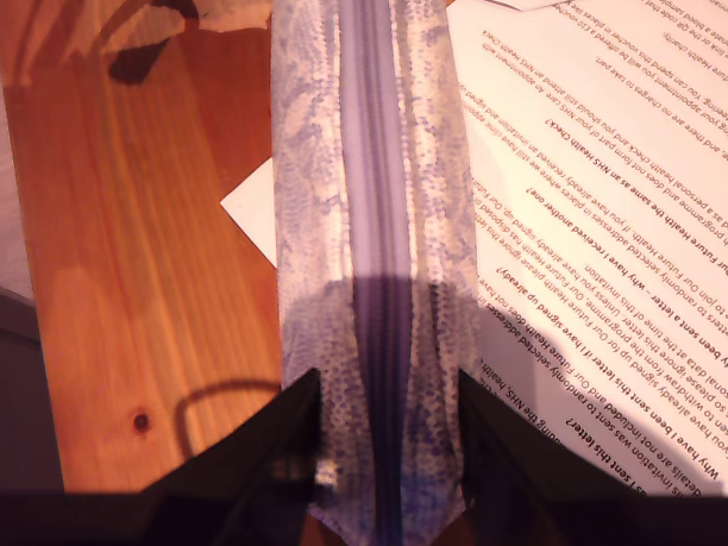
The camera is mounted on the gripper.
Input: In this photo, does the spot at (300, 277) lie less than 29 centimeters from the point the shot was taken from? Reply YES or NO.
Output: YES
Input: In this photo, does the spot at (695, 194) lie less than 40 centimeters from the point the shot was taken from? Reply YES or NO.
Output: YES
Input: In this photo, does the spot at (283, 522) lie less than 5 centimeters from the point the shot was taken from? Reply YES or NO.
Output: NO
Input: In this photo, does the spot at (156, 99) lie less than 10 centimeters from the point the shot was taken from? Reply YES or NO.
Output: NO
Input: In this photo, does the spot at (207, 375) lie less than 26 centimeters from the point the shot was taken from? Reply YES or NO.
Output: YES
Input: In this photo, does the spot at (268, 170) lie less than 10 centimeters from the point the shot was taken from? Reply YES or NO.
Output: NO
